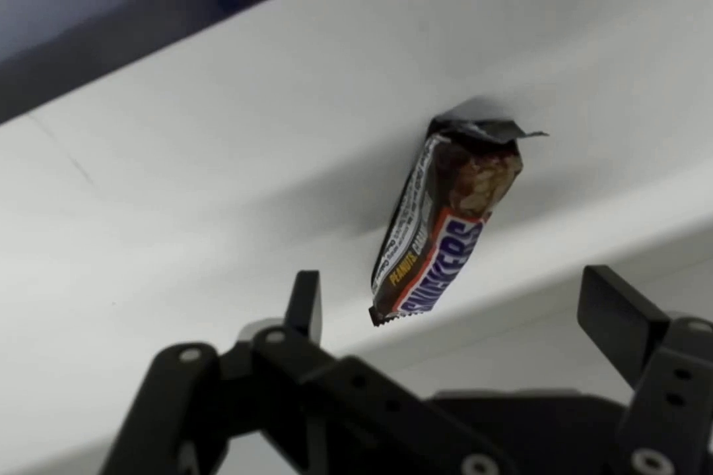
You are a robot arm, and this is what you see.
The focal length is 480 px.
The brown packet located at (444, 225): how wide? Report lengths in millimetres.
About 36 mm across.
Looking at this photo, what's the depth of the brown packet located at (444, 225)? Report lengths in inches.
It's about 7.0 in away.
